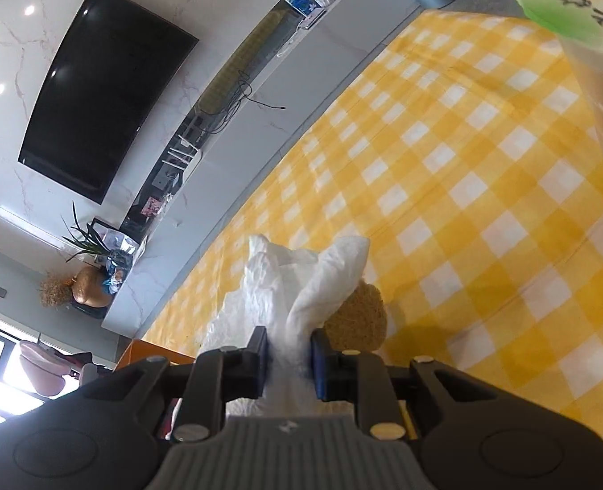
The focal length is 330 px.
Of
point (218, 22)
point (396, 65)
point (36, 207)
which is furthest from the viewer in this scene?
point (36, 207)

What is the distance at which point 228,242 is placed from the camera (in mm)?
541

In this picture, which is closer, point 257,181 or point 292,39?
point 292,39

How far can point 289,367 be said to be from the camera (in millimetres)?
112

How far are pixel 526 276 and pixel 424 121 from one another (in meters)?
0.205

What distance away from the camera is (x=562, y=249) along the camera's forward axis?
167mm

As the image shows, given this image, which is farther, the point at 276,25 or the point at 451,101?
the point at 276,25

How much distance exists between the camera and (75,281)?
197.5 cm

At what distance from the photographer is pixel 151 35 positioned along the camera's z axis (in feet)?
4.025

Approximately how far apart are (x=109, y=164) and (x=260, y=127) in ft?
2.868

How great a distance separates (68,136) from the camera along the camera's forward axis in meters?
1.417

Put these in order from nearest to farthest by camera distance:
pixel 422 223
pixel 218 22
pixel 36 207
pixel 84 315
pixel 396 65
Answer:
pixel 422 223 → pixel 396 65 → pixel 218 22 → pixel 36 207 → pixel 84 315

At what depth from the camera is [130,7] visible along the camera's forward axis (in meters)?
1.103

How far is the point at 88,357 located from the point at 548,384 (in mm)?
2053

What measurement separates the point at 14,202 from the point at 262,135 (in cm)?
175.5

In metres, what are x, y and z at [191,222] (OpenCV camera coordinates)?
(-0.609, -0.126, 1.781)

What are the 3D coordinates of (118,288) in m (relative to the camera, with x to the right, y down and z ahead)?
(-1.239, 0.287, 2.012)

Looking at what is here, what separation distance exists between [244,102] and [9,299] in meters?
2.230

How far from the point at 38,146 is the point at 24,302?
1269 mm

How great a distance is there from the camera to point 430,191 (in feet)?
0.919

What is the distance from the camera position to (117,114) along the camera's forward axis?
143.5cm

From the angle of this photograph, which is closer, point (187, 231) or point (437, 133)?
point (437, 133)

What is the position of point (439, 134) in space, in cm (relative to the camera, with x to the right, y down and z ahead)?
(13.6, -10.9, 29.6)
